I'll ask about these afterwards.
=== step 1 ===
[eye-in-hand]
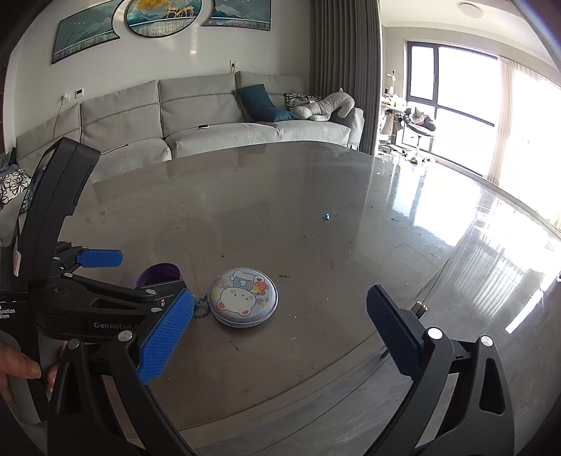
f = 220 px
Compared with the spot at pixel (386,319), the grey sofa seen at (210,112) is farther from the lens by 146cm.
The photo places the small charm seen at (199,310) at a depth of 16cm.
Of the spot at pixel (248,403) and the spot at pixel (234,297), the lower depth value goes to the spot at pixel (248,403).
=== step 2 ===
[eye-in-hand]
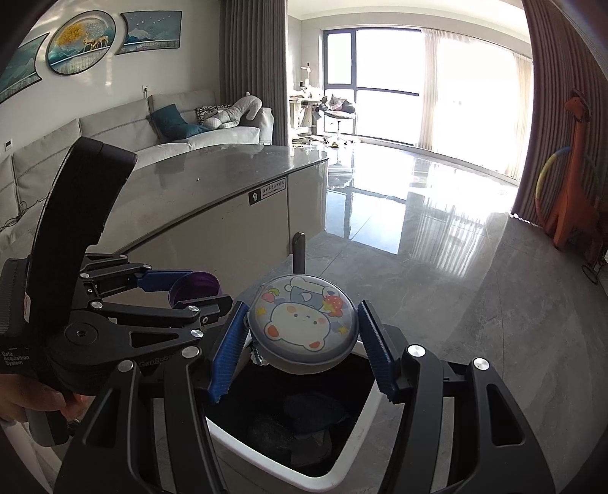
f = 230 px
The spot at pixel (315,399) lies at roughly 39cm from the camera.
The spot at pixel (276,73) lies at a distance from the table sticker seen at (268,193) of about 217cm.
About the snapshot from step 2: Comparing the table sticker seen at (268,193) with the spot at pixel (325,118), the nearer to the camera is the table sticker seen at (268,193).
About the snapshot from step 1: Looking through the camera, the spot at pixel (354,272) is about 20cm away.
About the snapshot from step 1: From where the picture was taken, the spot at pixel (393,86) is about 269cm away.
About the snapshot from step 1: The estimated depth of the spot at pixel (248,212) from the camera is 30cm.
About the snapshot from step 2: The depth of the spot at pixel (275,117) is 214cm.
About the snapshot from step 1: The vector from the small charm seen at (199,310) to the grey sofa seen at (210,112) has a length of 181cm.
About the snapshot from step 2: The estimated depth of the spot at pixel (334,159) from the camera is 242cm.
